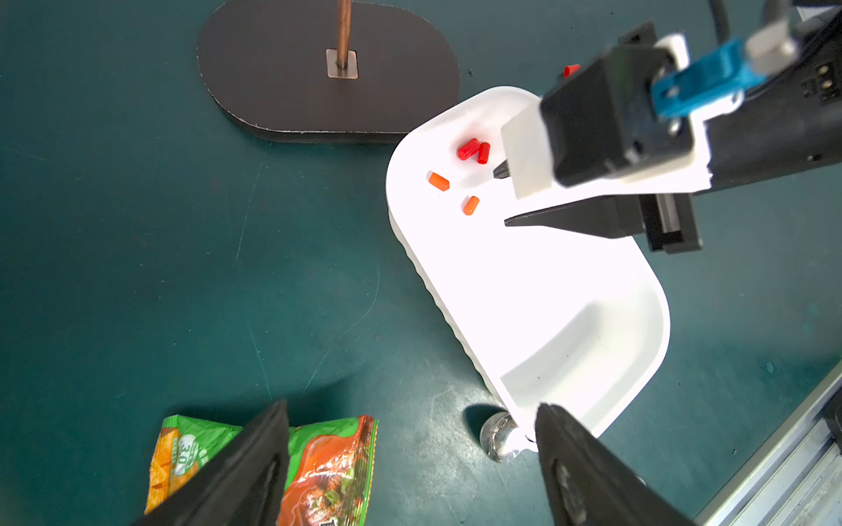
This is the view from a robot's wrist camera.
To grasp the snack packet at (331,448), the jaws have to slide left.
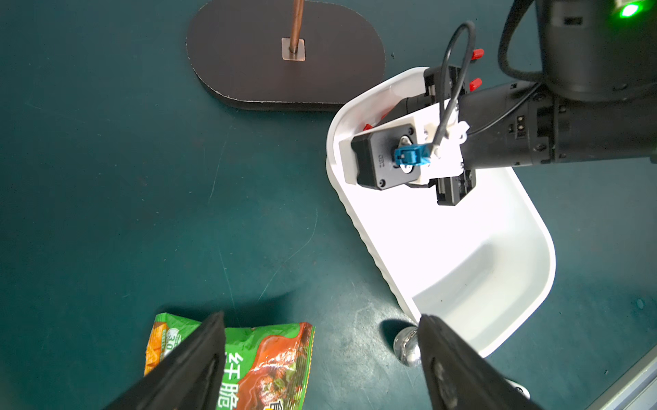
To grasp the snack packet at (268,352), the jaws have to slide left.
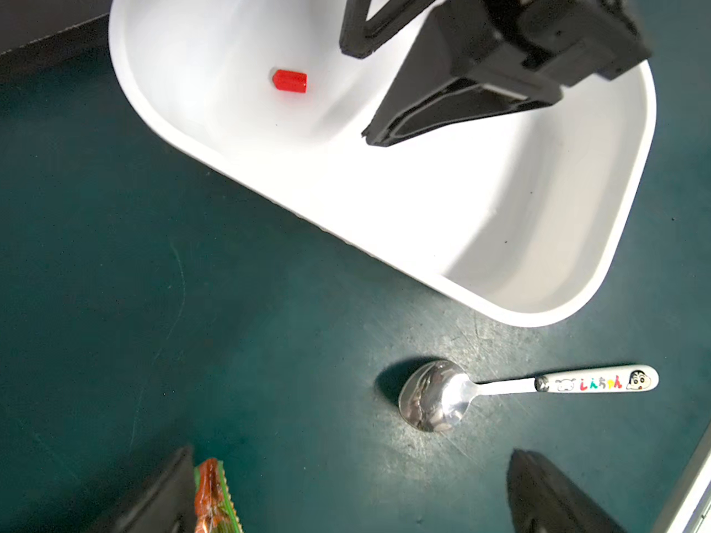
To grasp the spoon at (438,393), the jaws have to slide right.
